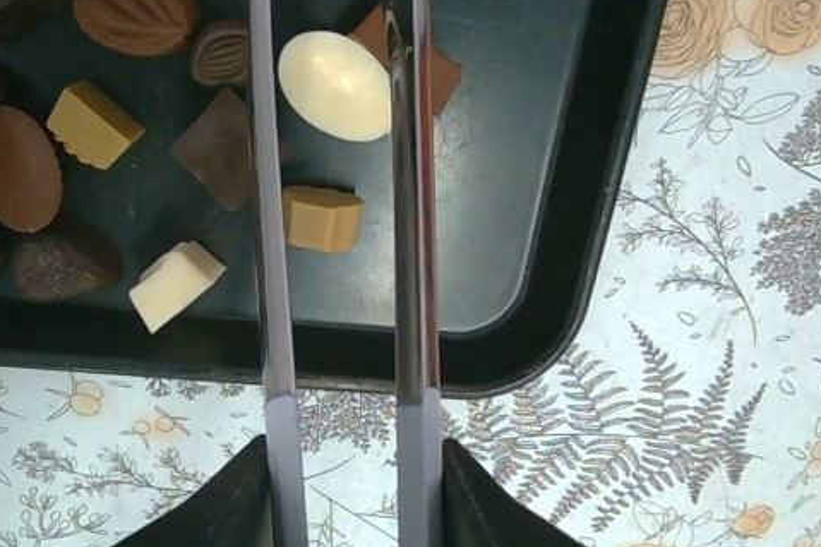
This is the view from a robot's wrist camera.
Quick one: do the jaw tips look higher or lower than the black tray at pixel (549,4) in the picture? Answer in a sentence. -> In the picture, the jaw tips appear lower than the black tray at pixel (549,4).
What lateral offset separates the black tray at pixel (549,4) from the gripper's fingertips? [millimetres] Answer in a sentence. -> In the left-right direction, the black tray at pixel (549,4) is displaced from the claw by 59mm right.
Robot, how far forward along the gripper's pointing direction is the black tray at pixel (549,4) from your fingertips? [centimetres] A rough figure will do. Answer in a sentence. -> The approach depth from the fingertips to the black tray at pixel (549,4) is about 15cm.
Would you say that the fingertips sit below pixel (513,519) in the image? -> No.
